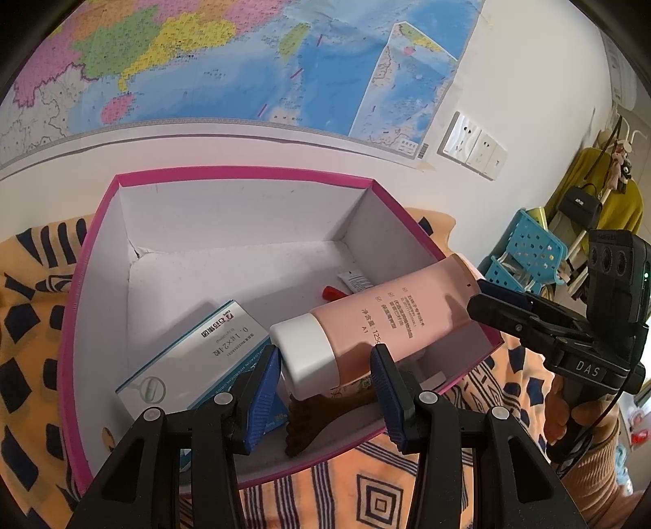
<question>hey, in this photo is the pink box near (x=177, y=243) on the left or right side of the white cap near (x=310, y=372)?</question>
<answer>left</answer>
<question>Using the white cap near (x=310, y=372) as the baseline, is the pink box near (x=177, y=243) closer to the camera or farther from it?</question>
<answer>farther</answer>
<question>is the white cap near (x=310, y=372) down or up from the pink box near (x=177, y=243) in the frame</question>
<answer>down</answer>
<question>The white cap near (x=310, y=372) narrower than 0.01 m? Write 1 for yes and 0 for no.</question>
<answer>0</answer>
